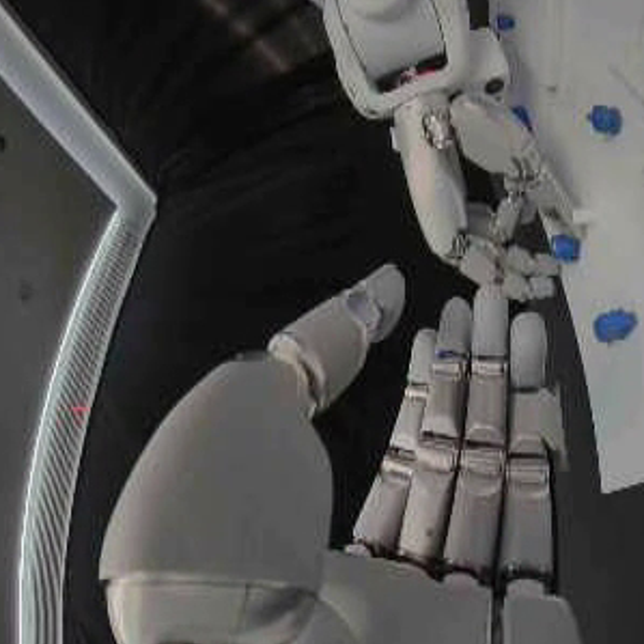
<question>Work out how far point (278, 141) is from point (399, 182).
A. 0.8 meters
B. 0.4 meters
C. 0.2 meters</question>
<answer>A.</answer>
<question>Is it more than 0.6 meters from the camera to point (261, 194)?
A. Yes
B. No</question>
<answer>A.</answer>
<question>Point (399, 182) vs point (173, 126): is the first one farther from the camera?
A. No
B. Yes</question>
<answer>A.</answer>
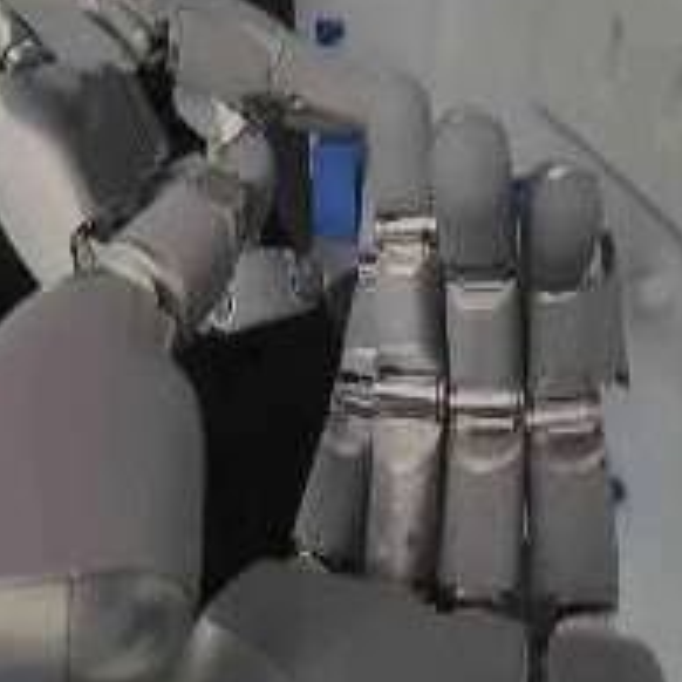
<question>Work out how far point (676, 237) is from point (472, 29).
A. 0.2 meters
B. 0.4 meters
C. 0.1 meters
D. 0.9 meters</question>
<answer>C.</answer>
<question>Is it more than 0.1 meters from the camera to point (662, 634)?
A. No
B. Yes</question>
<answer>B.</answer>
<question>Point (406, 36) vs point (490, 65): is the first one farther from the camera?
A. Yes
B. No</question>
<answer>A.</answer>
